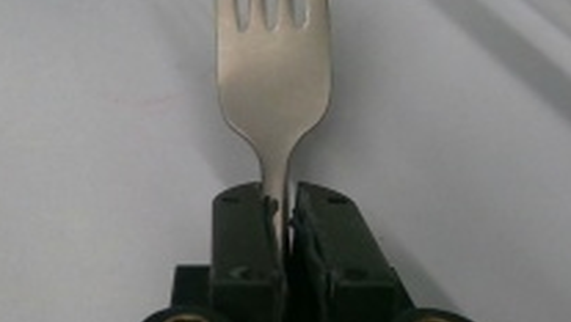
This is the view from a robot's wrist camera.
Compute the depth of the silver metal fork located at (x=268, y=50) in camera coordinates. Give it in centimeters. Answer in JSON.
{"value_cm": 11.3}
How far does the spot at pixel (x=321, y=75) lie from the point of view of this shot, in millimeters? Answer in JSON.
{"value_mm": 110}
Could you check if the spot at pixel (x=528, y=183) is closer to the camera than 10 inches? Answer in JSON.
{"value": true}
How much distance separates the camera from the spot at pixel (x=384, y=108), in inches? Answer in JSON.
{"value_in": 5.5}
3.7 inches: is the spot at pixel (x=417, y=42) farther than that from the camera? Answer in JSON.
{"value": true}
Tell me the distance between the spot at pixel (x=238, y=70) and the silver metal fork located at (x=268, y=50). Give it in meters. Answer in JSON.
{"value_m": 0.007}
